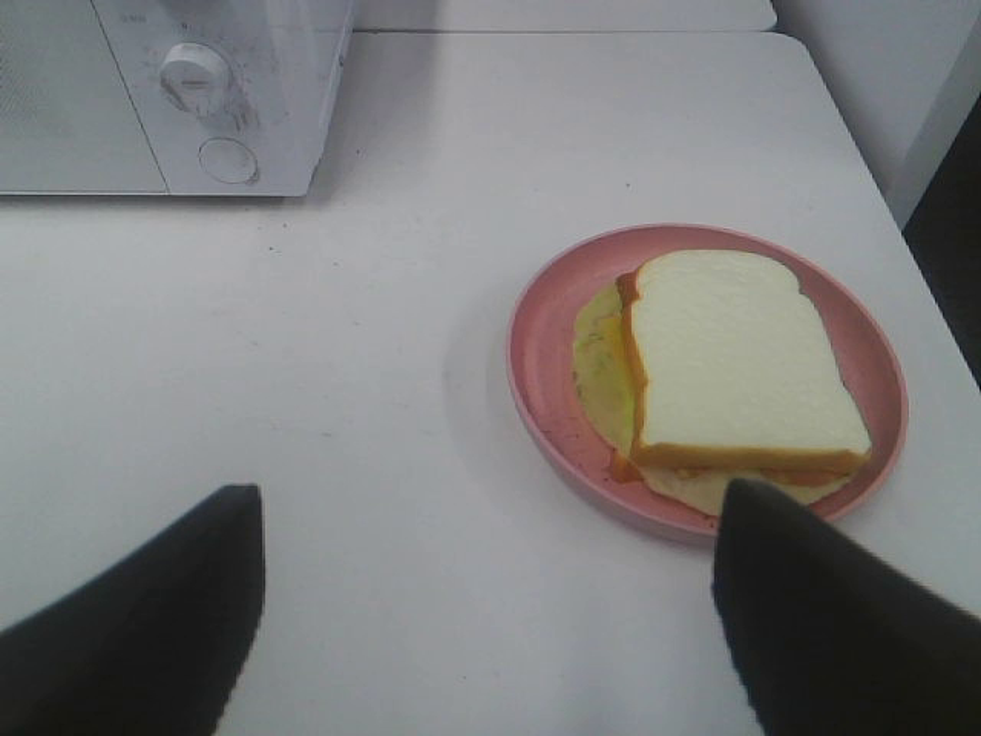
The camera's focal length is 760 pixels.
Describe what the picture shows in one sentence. Two dark, blurry gripper fingers reach over a white surface where a slice of toy bread rests on other toy food on a pink plate, with a grey toy appliance with a knob at the upper left.
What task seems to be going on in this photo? Handling toy food
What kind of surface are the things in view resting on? A smooth white tabletop
How big is the sideways gap from the hand to the sandwich near column 736, row 361, and which way? Use centimeters. Use signs: + is left. -12.9
What's the camera's distance to the sandwich near column 736, row 361? Use centimeters. 38.6
